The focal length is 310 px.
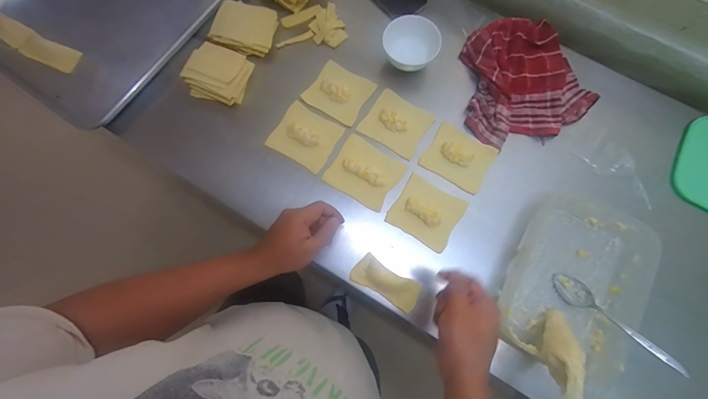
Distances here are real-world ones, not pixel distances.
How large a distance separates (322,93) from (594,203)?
508 millimetres

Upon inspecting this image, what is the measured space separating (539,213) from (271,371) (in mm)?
476

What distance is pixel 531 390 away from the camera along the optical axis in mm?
454

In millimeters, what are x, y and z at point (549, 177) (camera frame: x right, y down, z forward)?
(341, -38, 534)

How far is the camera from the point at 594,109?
1.829ft

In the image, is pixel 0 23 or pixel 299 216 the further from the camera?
pixel 0 23

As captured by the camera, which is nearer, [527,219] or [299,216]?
[299,216]

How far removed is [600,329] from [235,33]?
800 millimetres

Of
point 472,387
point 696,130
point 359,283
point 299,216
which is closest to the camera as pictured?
point 472,387

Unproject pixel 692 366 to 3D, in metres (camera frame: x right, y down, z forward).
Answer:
(0.514, 0.253, 0.464)

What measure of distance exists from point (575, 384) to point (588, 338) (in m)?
0.139

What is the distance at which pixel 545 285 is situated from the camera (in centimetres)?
49.5

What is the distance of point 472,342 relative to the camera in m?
0.327

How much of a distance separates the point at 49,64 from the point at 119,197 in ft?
3.704

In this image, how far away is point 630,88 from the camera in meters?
0.573

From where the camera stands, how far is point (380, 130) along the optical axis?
549mm

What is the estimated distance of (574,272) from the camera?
50.0 centimetres

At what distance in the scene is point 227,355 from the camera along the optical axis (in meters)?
0.302

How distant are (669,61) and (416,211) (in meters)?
0.526

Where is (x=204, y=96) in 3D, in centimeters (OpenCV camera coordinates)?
(-27.1, -18.7, 55.5)

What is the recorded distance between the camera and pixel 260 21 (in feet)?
1.911

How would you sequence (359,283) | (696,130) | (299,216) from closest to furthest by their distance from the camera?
(299,216) → (359,283) → (696,130)

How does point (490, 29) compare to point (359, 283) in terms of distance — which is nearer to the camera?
point (359, 283)
